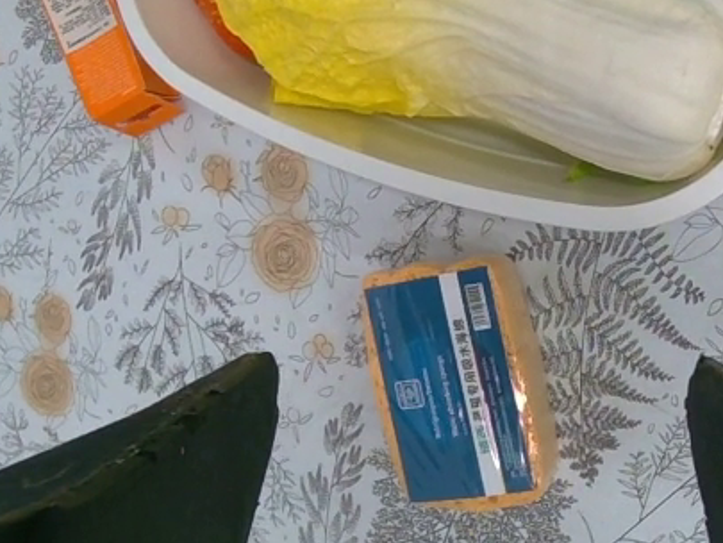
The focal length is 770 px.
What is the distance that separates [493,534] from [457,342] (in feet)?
0.359

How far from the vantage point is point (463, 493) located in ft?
1.108

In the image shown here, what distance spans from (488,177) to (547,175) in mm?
35

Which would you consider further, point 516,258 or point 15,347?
point 15,347

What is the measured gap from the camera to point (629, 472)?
0.338 metres

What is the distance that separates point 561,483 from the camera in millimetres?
353

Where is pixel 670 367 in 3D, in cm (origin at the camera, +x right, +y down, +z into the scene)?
(13.8, 4.3, 32.5)

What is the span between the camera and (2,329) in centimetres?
49.7

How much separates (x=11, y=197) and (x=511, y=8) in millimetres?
345

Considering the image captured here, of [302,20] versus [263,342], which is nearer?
[302,20]

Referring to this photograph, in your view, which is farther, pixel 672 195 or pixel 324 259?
pixel 324 259

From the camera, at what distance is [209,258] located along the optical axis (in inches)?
16.76

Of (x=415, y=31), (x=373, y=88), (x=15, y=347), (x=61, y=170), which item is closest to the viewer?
(x=415, y=31)

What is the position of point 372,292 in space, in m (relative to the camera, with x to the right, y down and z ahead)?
(0.006, 0.009, 0.348)

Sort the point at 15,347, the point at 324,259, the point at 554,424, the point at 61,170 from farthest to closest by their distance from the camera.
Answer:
the point at 15,347
the point at 61,170
the point at 324,259
the point at 554,424

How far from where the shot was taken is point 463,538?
0.379m

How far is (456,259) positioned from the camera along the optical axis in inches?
14.35

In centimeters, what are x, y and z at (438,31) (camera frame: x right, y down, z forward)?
(2.7, -8.3, 26.6)

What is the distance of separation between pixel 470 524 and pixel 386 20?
0.794 feet

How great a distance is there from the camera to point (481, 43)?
25.7 centimetres

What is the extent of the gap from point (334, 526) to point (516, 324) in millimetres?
160

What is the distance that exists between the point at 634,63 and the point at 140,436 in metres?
0.188

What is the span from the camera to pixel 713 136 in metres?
0.238
